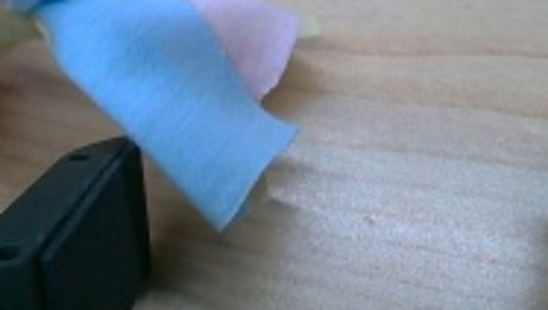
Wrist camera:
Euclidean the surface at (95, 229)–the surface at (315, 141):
48 mm
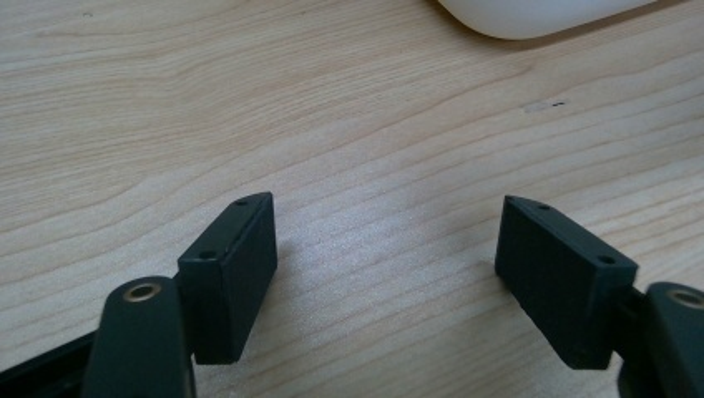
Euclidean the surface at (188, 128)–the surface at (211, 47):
44 mm
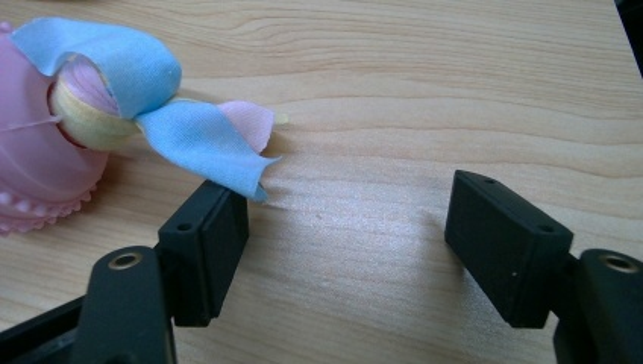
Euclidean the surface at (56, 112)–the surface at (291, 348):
84 mm
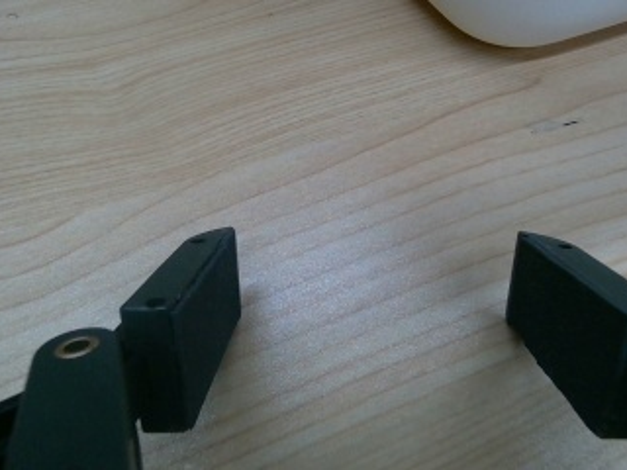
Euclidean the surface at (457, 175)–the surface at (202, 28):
110 mm
